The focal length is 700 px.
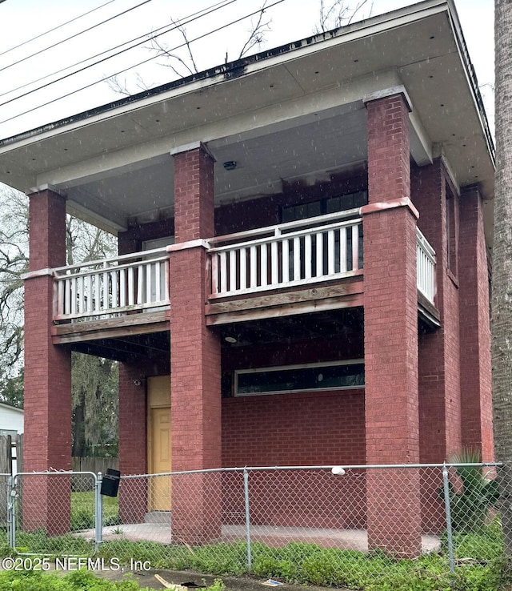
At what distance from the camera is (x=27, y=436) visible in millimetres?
12188

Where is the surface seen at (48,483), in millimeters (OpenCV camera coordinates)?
(-3470, 3136, 11742)

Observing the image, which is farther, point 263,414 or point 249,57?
point 263,414

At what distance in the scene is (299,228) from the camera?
12.8 m

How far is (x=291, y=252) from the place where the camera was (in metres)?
12.9

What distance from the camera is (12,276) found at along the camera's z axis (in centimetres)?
3291

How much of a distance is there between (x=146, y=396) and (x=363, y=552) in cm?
648

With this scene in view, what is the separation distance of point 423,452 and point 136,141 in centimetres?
679

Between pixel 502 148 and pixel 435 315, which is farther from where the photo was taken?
pixel 435 315

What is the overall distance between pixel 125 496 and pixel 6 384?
85.2 ft

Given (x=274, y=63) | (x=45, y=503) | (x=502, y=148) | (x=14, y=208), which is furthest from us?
(x=14, y=208)

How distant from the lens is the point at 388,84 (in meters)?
9.48

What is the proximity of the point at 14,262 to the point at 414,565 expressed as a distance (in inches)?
1118

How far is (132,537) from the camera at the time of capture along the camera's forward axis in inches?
433

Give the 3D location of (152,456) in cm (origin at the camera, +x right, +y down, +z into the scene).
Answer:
(-207, 321, 1404)

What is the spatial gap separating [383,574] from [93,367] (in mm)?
23750

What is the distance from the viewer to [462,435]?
1241 cm

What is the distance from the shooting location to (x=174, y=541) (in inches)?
401

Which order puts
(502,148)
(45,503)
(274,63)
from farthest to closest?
1. (45,503)
2. (274,63)
3. (502,148)

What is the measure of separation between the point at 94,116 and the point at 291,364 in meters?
5.36

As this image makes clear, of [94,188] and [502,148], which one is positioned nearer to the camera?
[502,148]

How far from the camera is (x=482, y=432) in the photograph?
41.5 ft

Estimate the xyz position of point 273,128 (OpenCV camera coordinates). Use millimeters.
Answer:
(258, -2499, 10523)
